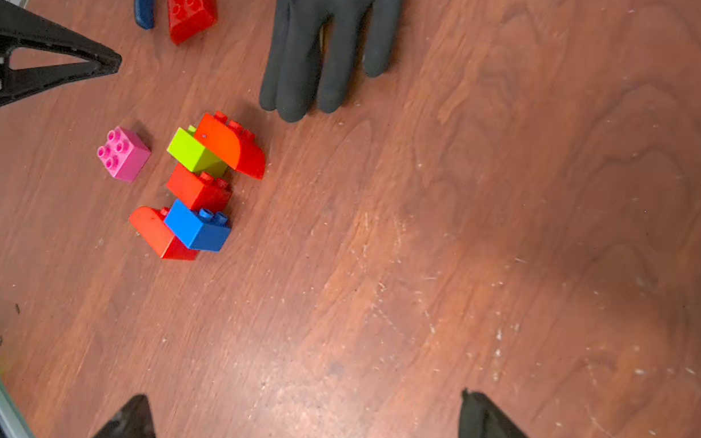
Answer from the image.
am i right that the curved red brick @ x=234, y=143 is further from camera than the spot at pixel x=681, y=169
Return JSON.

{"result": true}

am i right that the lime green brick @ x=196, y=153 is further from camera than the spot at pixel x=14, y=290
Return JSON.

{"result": false}

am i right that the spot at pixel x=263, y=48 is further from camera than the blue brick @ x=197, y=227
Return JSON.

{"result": true}

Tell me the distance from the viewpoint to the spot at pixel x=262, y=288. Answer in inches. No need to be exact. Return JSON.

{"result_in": 10}

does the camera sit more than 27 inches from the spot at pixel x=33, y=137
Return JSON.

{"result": false}

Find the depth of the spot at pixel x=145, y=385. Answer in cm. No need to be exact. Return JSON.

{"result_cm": 28}

